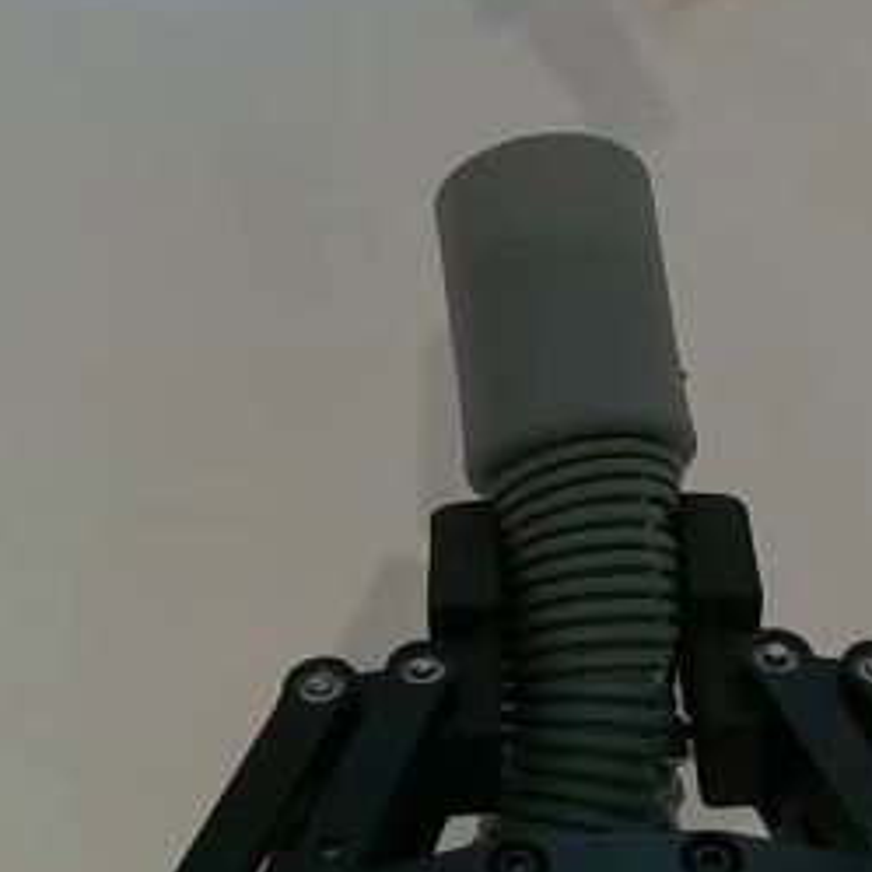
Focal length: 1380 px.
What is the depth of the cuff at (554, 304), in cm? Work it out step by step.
Real size ≈ 4.0 cm
Edge pixels: (526, 137), (577, 438)
Size in the image = sqrt((577 - 526)^2 + (438 - 137)^2) = 305 px
Distance = focal length * real size / size in the image = 1380 * 4.0 / 305 = 18.1 cm
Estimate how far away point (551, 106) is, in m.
0.318
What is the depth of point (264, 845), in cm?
13.3
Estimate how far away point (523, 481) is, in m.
0.165
